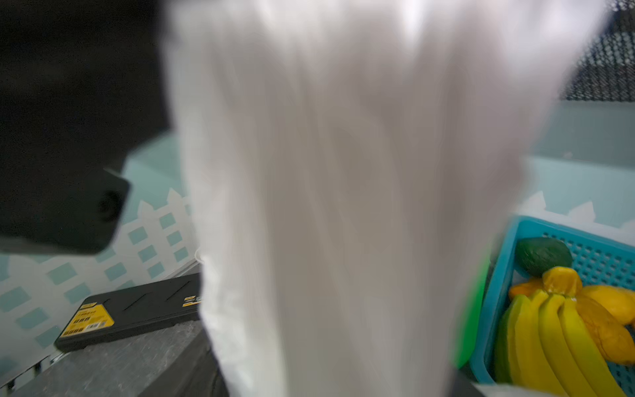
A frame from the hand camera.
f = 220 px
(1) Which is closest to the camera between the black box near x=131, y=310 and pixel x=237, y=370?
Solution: Pixel x=237, y=370, I think.
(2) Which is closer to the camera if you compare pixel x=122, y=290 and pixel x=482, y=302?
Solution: Looks like pixel x=482, y=302.
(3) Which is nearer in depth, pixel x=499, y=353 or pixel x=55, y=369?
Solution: Pretty sure it's pixel x=499, y=353.
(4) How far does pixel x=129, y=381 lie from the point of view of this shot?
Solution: About 13.1 inches from the camera.
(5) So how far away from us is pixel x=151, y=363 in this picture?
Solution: 13.8 inches from the camera.
